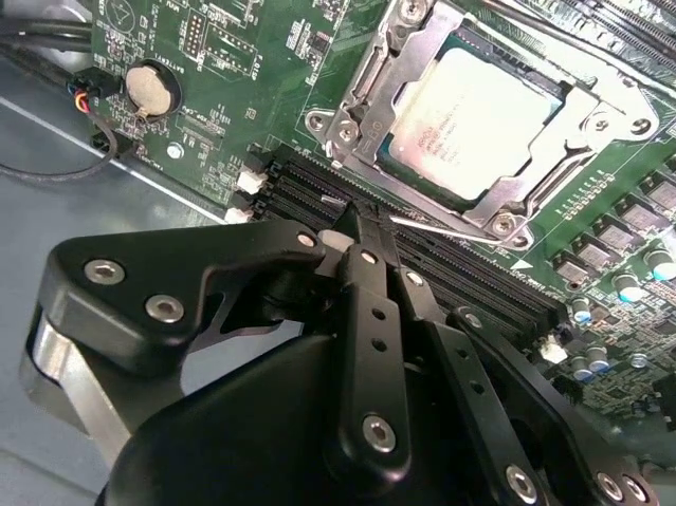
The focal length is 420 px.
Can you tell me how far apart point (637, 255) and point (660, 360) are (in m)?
0.063

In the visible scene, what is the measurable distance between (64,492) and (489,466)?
0.112 metres

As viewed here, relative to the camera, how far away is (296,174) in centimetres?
17.4

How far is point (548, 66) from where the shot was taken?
127 mm

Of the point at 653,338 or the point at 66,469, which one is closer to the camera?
the point at 66,469

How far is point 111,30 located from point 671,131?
202mm

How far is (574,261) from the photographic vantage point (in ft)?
0.535

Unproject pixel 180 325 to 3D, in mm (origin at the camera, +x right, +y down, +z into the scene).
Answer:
(-26, 12, 68)

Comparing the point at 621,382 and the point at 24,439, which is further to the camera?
the point at 621,382

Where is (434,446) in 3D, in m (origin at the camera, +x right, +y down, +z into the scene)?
(0.017, 0.034, 0.074)

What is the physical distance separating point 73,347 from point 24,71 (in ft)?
0.665

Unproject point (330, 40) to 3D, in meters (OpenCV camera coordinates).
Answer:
(-0.003, -0.073, 0.143)

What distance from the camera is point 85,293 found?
6.4 cm

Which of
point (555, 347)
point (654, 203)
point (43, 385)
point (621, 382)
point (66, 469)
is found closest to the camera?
point (43, 385)

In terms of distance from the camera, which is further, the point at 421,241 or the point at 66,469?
the point at 421,241

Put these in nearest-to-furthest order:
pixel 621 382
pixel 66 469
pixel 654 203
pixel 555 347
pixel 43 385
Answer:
pixel 43 385 < pixel 66 469 < pixel 654 203 < pixel 555 347 < pixel 621 382

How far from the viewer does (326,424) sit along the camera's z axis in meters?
0.066

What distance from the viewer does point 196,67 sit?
0.161 m

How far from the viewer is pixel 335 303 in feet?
0.331

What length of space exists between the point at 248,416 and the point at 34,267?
0.415ft

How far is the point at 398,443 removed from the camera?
63 millimetres

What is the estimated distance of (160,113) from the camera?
0.172 metres

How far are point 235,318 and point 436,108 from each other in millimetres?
94
